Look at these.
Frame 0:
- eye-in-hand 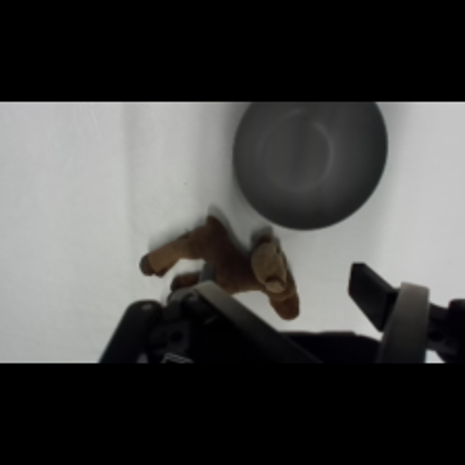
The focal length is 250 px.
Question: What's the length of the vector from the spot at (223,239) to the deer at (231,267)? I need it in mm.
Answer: 39 millimetres

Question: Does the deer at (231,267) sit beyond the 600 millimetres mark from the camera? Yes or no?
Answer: no

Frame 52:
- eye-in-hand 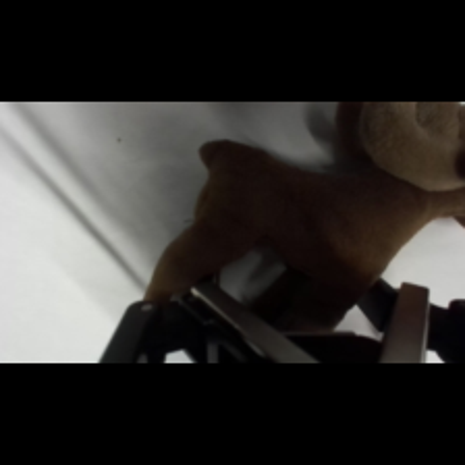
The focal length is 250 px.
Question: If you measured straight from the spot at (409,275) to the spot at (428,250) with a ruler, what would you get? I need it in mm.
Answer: 21 millimetres

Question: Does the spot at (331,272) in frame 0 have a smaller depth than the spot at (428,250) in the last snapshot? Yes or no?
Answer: no

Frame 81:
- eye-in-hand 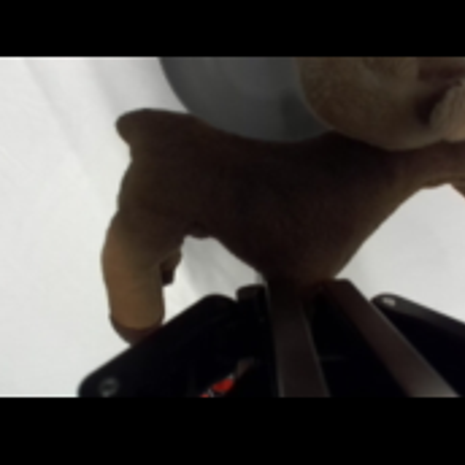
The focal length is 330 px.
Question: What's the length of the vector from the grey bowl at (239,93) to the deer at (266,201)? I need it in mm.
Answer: 203 millimetres

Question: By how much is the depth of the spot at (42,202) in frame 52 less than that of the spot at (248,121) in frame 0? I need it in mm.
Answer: 143 millimetres

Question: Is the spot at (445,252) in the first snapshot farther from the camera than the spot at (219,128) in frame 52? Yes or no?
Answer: yes

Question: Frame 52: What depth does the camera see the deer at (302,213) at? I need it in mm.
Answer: 122 millimetres

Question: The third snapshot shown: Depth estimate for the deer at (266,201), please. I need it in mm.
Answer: 127 millimetres

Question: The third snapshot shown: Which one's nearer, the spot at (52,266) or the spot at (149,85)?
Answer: the spot at (149,85)

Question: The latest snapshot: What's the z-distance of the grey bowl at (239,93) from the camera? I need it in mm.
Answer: 295 millimetres

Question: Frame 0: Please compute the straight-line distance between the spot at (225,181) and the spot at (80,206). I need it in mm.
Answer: 216 millimetres

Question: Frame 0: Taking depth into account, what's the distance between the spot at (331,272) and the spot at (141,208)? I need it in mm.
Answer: 303 millimetres

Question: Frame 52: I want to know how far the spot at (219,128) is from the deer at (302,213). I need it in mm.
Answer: 76 millimetres

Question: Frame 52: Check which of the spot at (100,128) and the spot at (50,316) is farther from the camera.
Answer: the spot at (50,316)

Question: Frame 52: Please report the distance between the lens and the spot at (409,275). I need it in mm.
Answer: 177 millimetres

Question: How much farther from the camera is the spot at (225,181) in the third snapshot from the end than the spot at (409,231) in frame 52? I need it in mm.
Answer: 240 millimetres

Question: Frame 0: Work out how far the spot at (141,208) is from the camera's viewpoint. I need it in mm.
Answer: 369 millimetres

